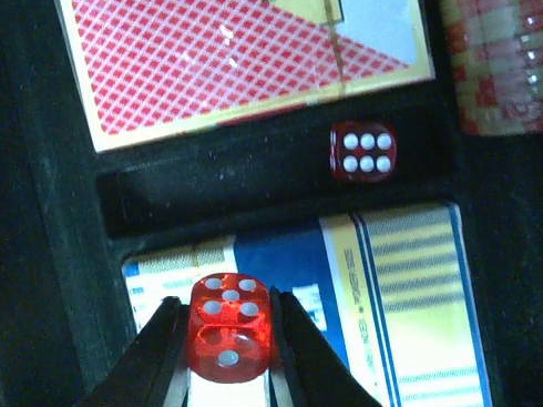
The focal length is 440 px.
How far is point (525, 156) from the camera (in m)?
0.121
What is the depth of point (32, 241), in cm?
14.1
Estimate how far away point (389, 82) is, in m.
0.106
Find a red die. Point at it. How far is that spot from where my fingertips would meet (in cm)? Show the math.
Where the fingertips would meet: at (227, 316), depth ≈ 9.5 cm
Red die: at (229, 304), depth ≈ 8.5 cm
Ahead = object depth - fingertip depth = 8.5 - 9.5 = -1.0 cm
Right of the fingertips ≈ 0.0 cm
Down from the fingertips ≈ -0.6 cm
Straight-line distance = sqrt(ahead^2 + right^2 + down^2) = sqrt((-1.0)^2 + 0.0^2 + (-0.6)^2) = 1.2 cm
